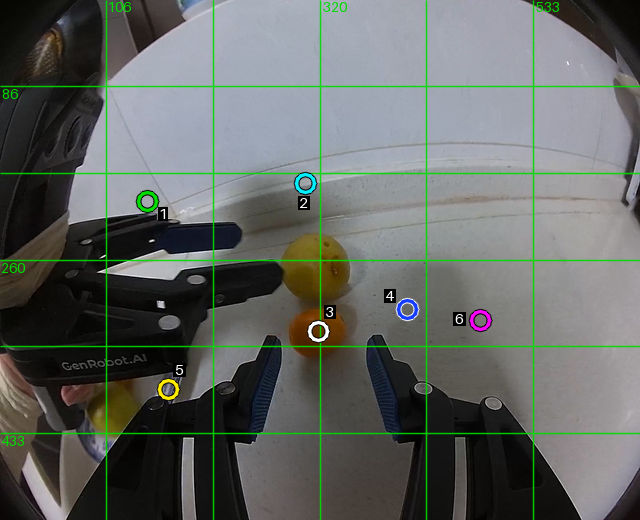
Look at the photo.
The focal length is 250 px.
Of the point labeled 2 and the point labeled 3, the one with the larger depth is the point labeled 2.
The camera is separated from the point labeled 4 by 0.164 meters.
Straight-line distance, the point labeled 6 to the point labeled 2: 0.191 meters.
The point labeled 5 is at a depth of 0.145 meters.
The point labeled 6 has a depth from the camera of 0.144 meters.
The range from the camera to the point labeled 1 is 0.242 meters.
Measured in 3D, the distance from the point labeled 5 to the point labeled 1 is 0.228 meters.
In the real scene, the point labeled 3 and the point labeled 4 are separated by 0.066 meters, point to point.
